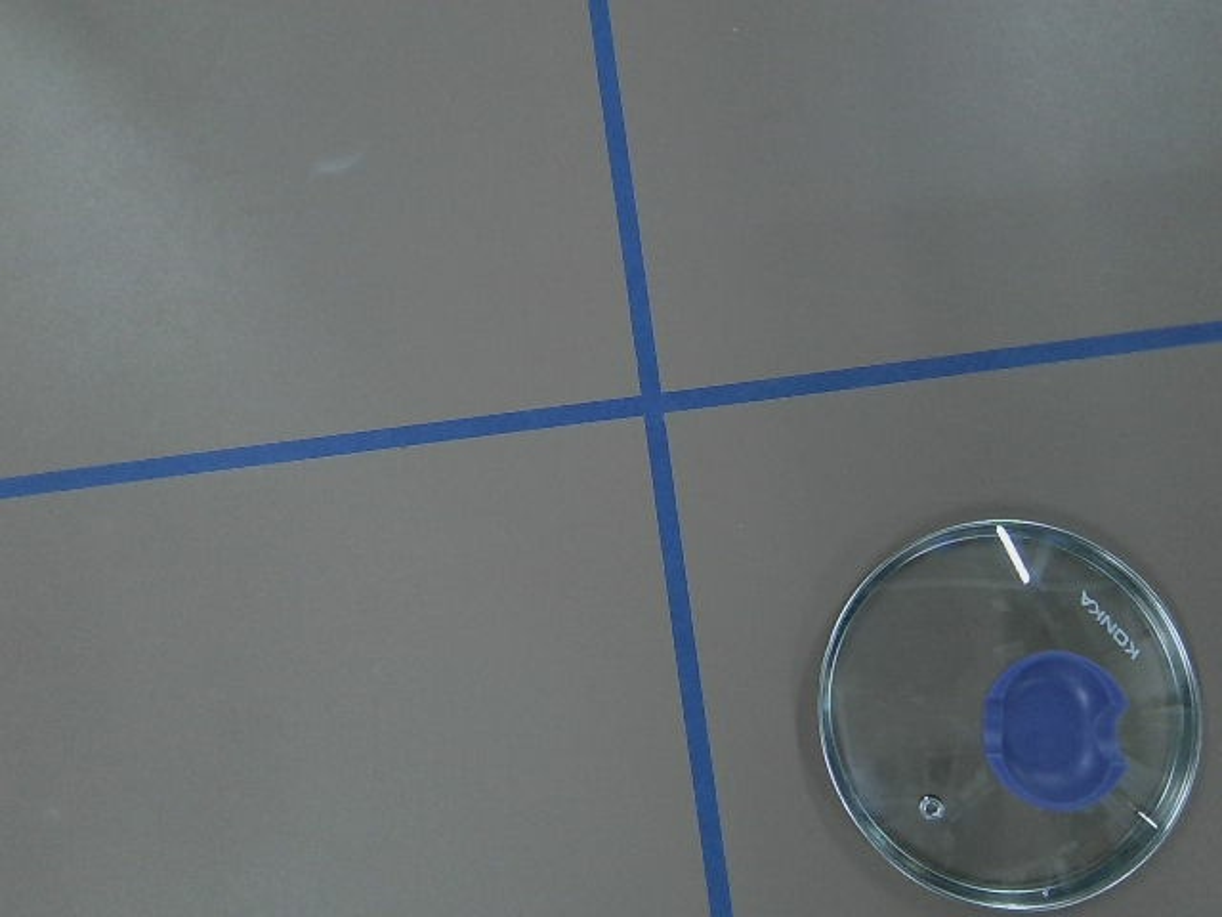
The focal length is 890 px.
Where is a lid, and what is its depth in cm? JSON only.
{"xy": [1012, 696], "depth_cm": 37.0}
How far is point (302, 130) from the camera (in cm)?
45.7
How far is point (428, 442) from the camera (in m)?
0.439
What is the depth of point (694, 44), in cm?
45.7
